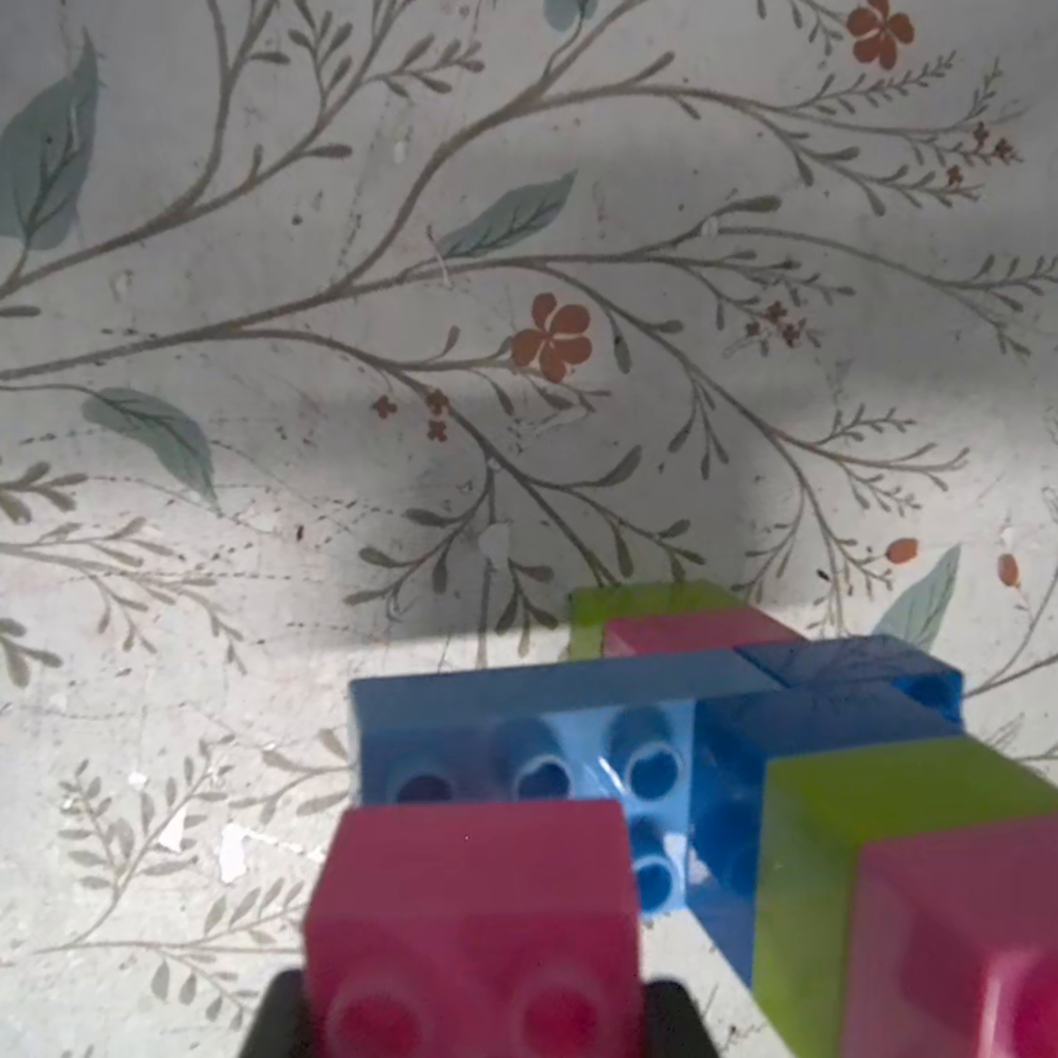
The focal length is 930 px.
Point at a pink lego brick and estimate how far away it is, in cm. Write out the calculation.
Location: (472, 920)
Endpoints: (314, 1021), (640, 1011)
Span in the image = sqrt((640 - 314)**2 + (1021 - 1011)**2) = 326 px
Physical span ~ 3.0 cm
Distance from the camera = focal length * physical span / span in the image = 930 * 3.0 / 326 = 8.6 cm
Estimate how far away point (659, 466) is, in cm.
19.0
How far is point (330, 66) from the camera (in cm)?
15.9
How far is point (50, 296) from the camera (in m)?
0.152
